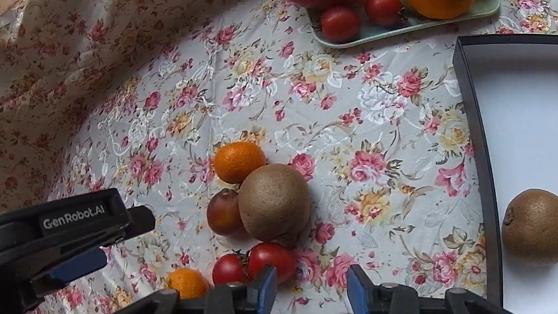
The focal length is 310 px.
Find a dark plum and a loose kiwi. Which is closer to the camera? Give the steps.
Dark plum: pixel (224, 211), depth ≈ 22.7 cm
Loose kiwi: pixel (274, 201), depth ≈ 20.4 cm
Depths: 20.4 < 22.7
Closer: loose kiwi
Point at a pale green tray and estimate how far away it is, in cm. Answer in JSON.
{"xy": [411, 28], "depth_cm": 22.3}
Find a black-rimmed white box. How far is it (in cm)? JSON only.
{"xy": [477, 138], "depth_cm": 18.5}
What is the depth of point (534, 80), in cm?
19.4
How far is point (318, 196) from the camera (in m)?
0.24
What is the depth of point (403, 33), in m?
0.24
